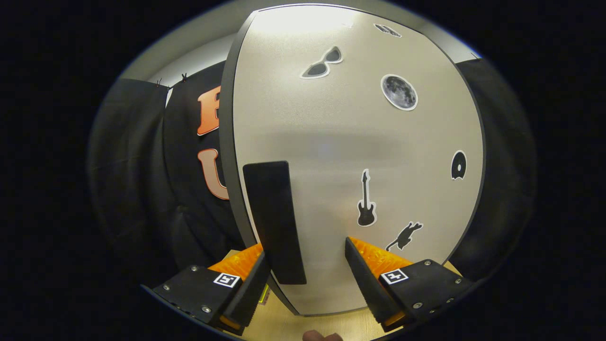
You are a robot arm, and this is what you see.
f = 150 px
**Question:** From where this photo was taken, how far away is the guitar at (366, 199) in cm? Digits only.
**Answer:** 13.5

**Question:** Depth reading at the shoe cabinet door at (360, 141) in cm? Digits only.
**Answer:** 12.5

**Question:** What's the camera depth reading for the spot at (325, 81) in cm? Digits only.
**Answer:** 11.5

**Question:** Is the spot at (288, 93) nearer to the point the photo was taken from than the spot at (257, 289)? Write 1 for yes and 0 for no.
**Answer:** 0

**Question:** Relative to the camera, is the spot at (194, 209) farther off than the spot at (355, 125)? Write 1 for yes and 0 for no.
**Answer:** 1

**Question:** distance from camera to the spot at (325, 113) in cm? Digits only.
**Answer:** 12.1

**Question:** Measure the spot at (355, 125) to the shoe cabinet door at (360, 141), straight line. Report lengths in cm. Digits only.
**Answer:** 1.7

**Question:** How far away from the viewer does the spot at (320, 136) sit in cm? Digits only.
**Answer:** 12.4

